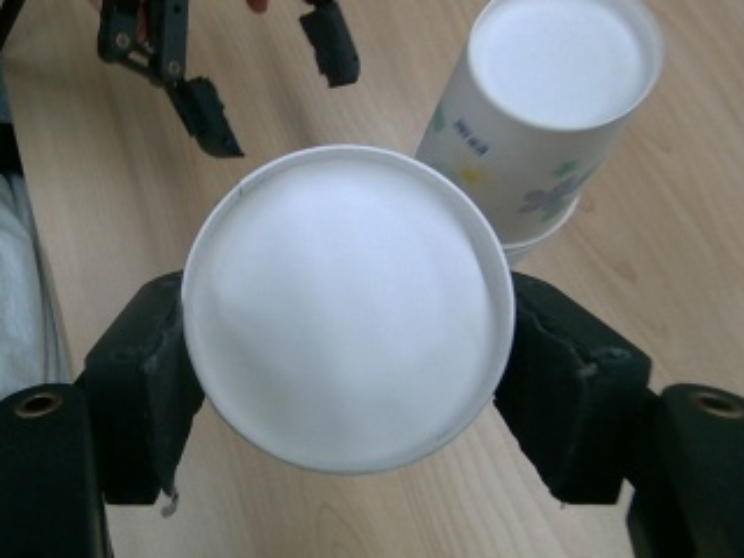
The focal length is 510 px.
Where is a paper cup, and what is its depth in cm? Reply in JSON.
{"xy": [347, 296], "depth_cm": 8.4}
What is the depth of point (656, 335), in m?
0.297
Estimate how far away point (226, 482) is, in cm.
30.2
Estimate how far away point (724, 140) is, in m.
0.322
